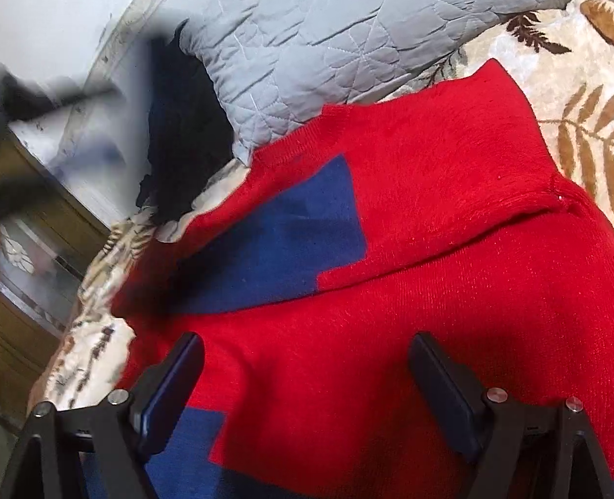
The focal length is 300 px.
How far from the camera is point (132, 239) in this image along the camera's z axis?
639 millimetres

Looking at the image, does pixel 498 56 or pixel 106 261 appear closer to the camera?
pixel 498 56

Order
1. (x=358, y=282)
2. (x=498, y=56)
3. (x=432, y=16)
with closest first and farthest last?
(x=358, y=282) → (x=498, y=56) → (x=432, y=16)

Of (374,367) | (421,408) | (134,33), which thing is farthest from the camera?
(134,33)

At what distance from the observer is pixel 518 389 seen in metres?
0.08

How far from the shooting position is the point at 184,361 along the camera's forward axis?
93 mm

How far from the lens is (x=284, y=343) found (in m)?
0.16

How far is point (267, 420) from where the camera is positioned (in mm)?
128

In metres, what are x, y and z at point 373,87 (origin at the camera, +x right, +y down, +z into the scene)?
(0.073, -0.177, 0.289)

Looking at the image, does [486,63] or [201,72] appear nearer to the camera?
[486,63]

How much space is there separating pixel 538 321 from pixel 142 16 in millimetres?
1067

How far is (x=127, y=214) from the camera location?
1257 millimetres

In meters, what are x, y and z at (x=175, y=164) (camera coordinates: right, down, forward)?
(-0.256, -0.167, 0.532)

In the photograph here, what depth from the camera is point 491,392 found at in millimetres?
66

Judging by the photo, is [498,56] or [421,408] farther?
[498,56]

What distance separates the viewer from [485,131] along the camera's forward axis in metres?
0.15

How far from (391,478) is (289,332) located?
0.322 ft

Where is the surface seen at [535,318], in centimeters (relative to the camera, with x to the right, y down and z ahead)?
(8.2, 2.5, 8.3)

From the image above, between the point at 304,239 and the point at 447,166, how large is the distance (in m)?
0.10

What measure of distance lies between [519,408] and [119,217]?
62.43 inches

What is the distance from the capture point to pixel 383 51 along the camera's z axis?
259 millimetres

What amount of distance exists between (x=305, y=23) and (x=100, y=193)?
1349 millimetres

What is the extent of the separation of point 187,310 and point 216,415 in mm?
121
